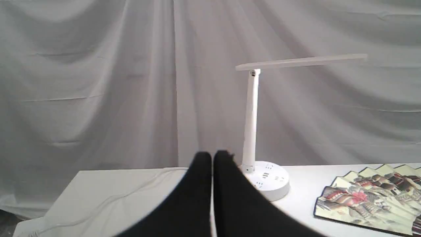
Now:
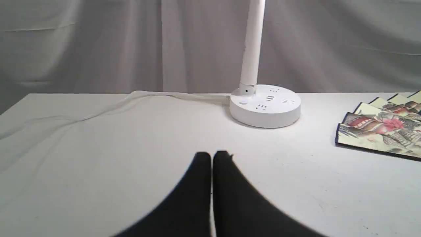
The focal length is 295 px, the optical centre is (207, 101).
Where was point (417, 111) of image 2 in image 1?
[380, 184]
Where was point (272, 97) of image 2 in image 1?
[267, 174]
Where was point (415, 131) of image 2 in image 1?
[375, 203]
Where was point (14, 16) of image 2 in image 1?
[52, 88]
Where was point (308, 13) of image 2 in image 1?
[302, 79]
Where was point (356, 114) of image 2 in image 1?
[332, 187]
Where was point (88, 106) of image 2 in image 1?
[127, 182]
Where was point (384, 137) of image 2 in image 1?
[350, 209]
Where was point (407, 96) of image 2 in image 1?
[375, 169]
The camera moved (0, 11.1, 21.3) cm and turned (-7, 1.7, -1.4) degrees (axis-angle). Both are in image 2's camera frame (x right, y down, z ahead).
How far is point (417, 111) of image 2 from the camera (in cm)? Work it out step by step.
In image 1: (380, 184)
Lens distortion: small
Corrected for the turn = (380, 184) rotated by (7, -1.7, 1.4) degrees = (362, 149)
Parallax in x = 362 - 417 = -55 px
Pixels from centre = 362 - 207 = 155 px
Depth = (focal length * move right - pixels from centre * move ahead) / parallax = (295 * 0 - 155 * 21.3) / (-55) = (0 - 3301.5) / (-55) = -3301.5 / (-55) = 60.0 cm
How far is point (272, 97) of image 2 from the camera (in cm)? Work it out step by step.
In image 1: (267, 174)
Lens distortion: small
Corrected for the turn = (267, 174) rotated by (7, -1.7, 1.4) degrees = (255, 138)
Parallax in y = 138 - 97 = 41 px
Pixels from centre = 138 - 101 = 37 px
Depth = (focal length * move down - pixels from centre * move ahead) / parallax = (295 * 11.1 - 37 * 21.3) / 41 = (3274.5 - 788.1) / 41 = 2486.4 / 41 = 60.6 cm
